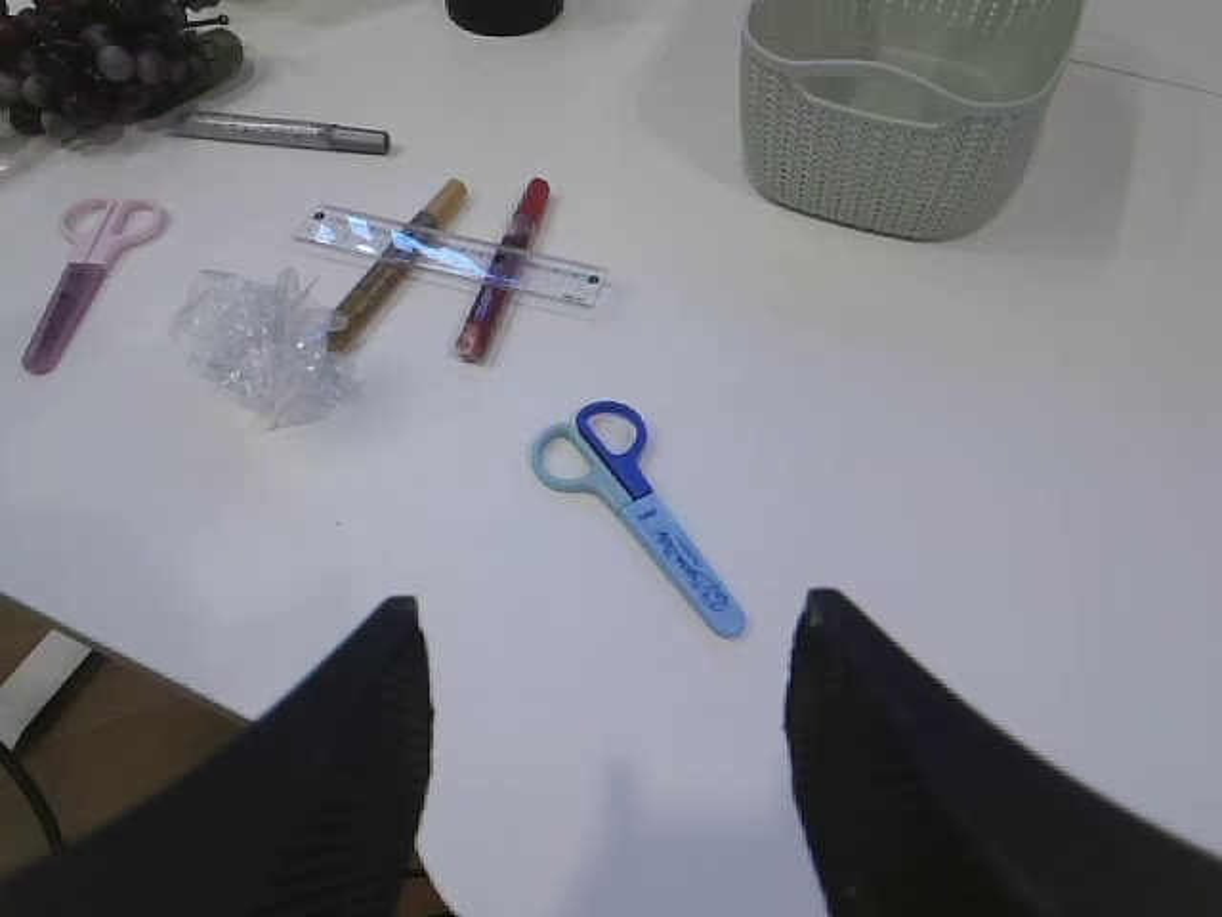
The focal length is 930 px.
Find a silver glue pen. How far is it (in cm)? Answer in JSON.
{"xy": [210, 125], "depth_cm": 54.4}
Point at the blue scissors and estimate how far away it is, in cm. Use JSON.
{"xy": [617, 482], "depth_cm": 39.6}
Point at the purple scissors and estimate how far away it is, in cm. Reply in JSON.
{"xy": [100, 247], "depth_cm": 49.1}
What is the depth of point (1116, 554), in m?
0.38
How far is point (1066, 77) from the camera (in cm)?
59.1
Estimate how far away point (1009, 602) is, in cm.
36.8
